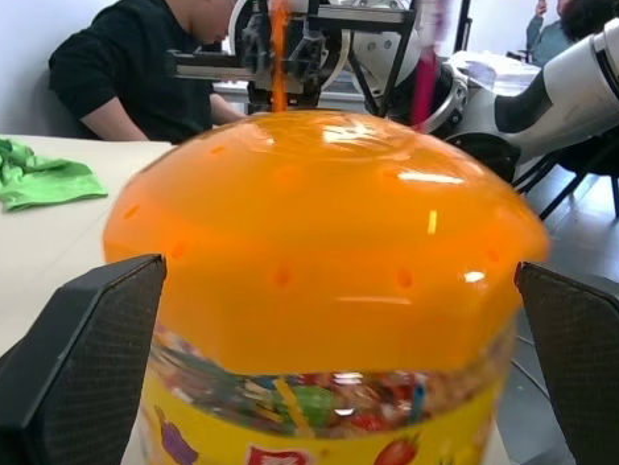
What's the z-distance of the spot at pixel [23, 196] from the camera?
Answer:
64.6 cm.
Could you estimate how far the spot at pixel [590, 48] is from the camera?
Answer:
35.9 cm.
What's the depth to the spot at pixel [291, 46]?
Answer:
26.3 cm.
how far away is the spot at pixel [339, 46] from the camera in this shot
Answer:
28.0 cm.
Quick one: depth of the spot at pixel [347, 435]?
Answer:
13.6 cm.
